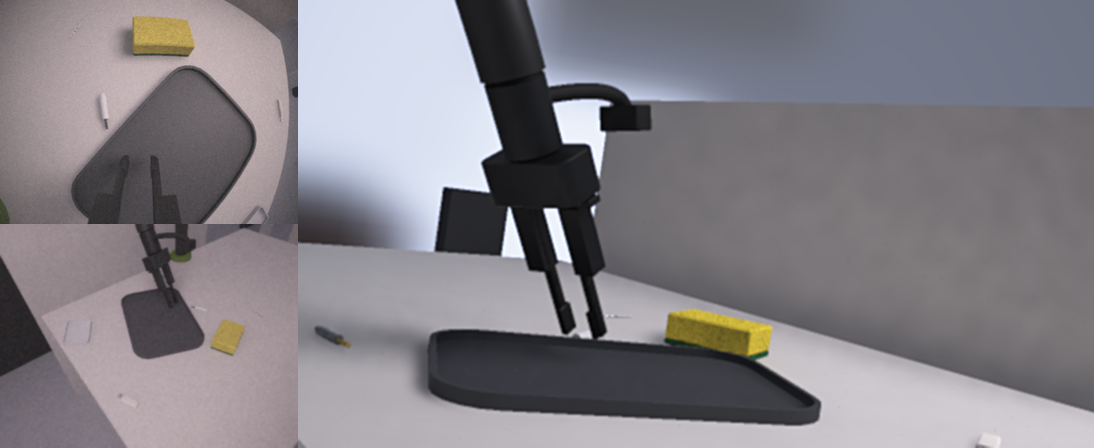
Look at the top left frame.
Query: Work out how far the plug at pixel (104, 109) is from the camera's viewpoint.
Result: 18.8 cm.
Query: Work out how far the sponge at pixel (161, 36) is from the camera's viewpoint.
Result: 19.1 cm.
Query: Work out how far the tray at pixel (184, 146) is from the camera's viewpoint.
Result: 19.9 cm.
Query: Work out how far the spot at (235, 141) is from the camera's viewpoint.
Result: 20.9 cm.
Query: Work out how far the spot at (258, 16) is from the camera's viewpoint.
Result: 31.2 cm.
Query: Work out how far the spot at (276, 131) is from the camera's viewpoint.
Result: 22.9 cm.
